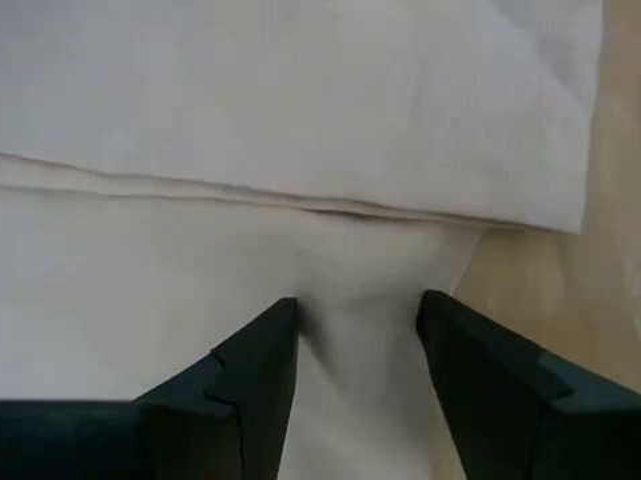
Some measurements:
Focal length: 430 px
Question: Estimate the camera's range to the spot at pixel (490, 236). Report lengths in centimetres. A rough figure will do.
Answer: From where the picture was taken, the spot at pixel (490, 236) is about 11 cm away.

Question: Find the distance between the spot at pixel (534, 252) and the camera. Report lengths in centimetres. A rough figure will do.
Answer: The depth of the spot at pixel (534, 252) is 10 cm.

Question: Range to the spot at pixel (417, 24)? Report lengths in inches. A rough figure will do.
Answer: The spot at pixel (417, 24) has a depth from the camera of 4 in.

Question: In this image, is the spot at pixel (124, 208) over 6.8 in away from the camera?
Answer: No

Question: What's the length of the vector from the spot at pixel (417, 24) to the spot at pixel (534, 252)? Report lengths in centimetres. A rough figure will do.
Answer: A string stretched from the spot at pixel (417, 24) to the spot at pixel (534, 252) would measure 6 cm.

